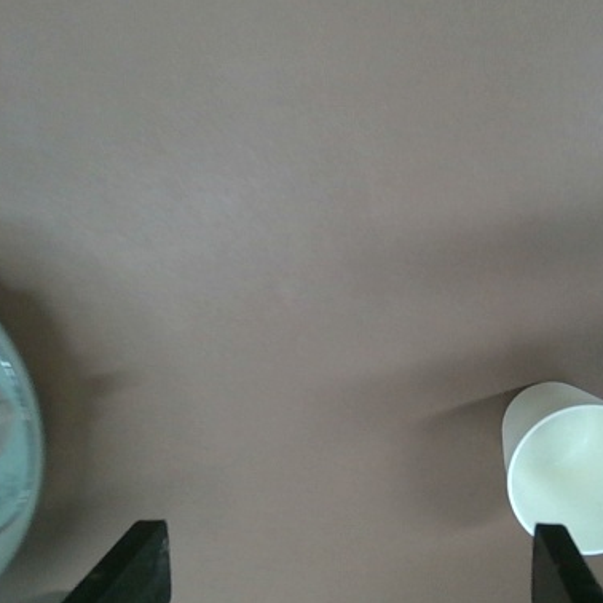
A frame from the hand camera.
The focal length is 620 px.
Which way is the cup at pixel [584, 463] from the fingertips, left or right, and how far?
That's 4.9in to the right.
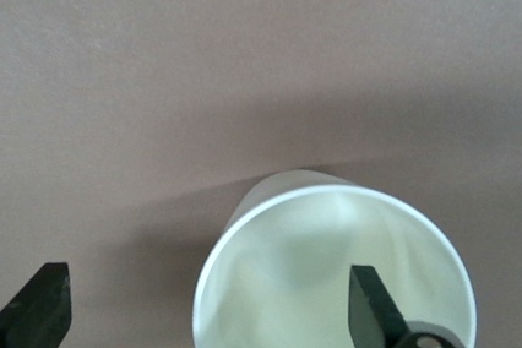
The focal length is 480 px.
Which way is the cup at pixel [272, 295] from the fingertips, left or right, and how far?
That's 1.0in to the right.
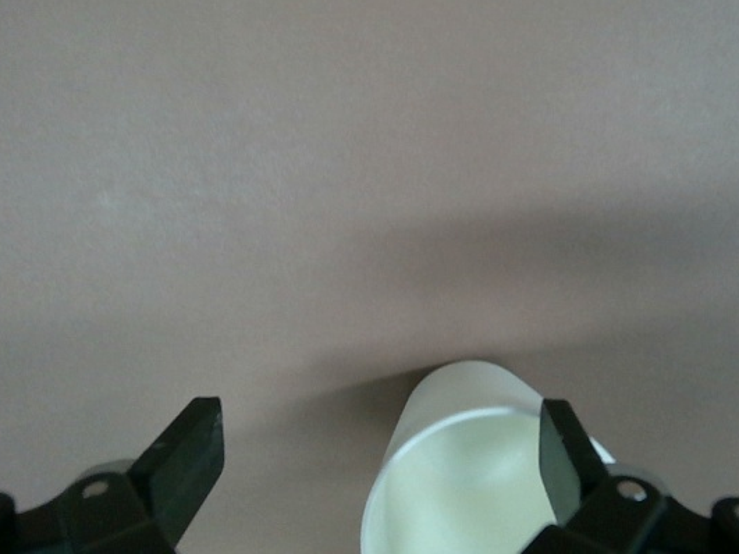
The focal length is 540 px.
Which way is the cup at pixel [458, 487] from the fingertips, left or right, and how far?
That's 1.1in to the right.
